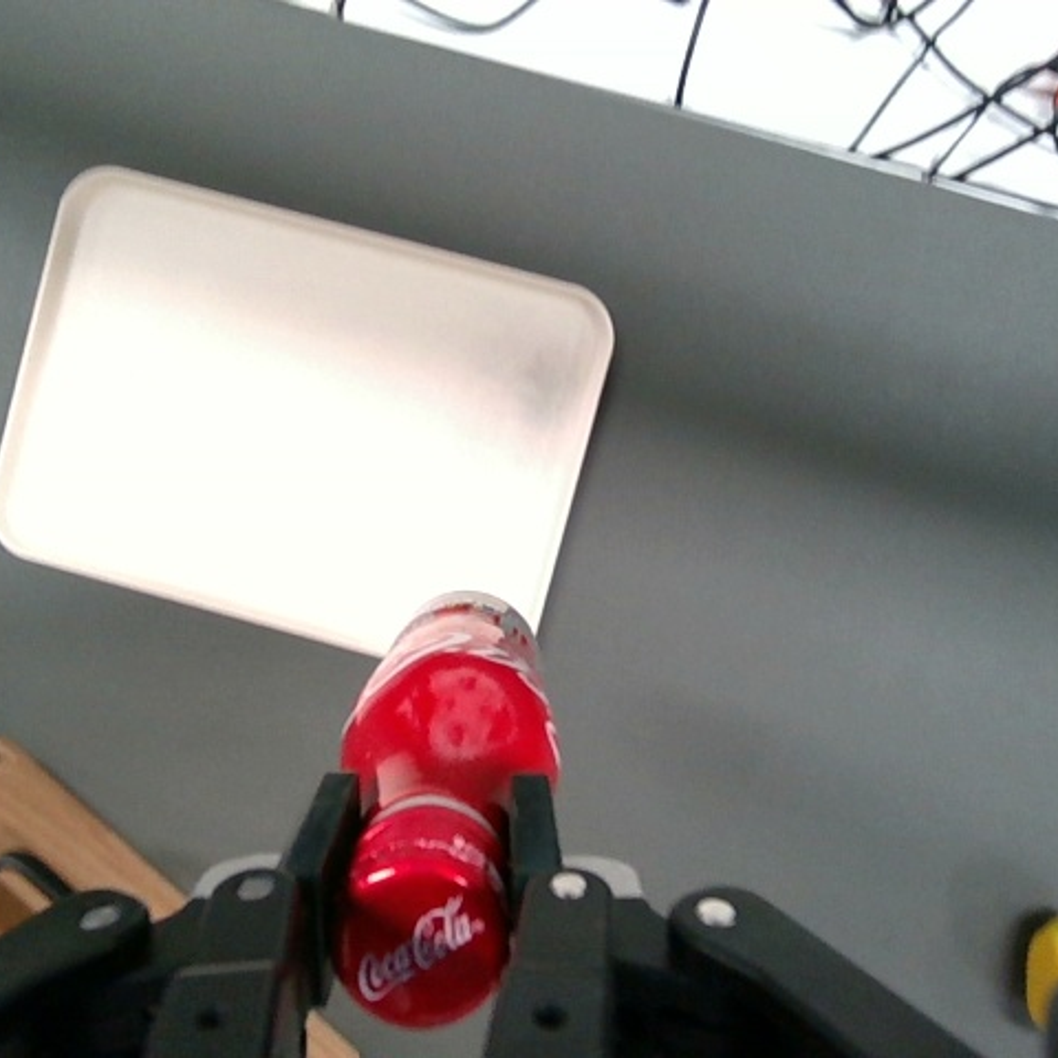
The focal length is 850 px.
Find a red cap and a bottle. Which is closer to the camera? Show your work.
Red cap: pixel (424, 931), depth ≈ 11.7 cm
Bottle: pixel (452, 717), depth ≈ 16.1 cm
Compare the depths: 11.7 < 16.1
Closer to the camera: red cap
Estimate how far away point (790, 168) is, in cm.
55.6
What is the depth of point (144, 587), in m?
0.58
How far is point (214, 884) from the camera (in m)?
0.11
